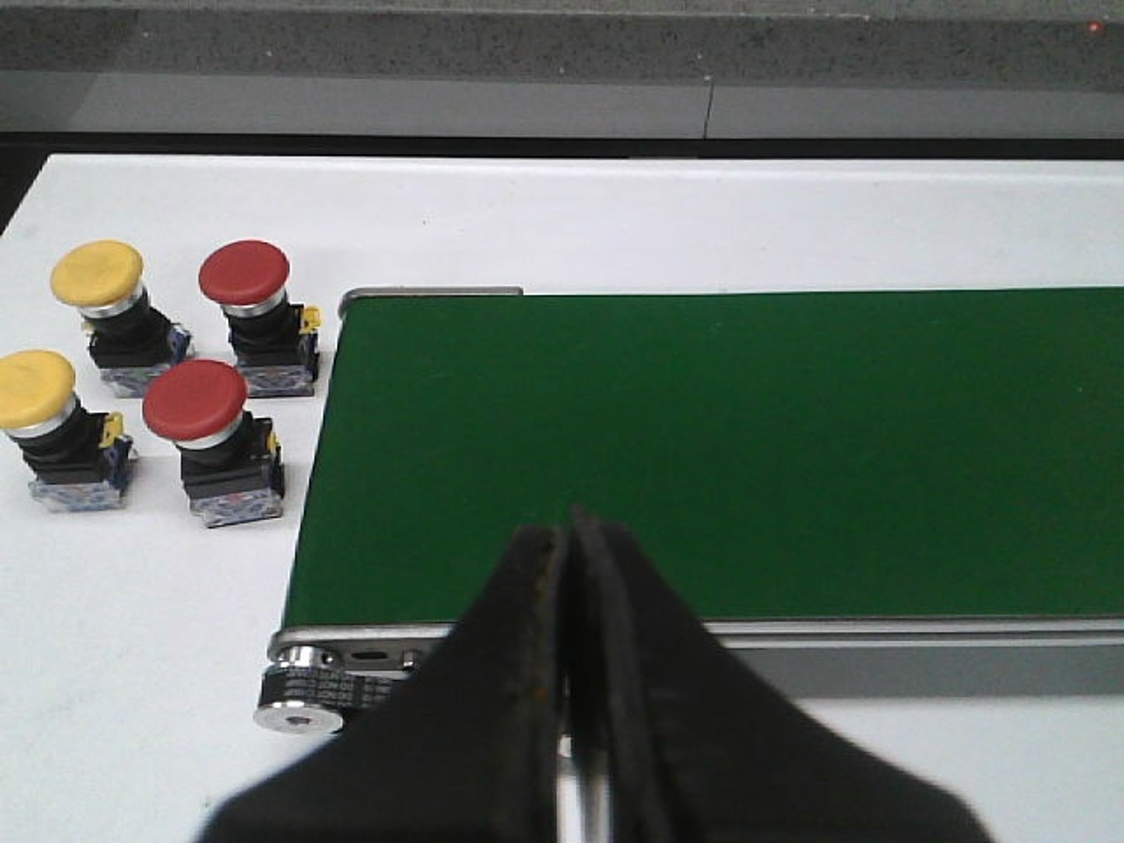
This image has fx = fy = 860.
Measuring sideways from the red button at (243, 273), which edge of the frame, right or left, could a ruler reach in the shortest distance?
left

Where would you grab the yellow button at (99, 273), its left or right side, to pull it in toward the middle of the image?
right

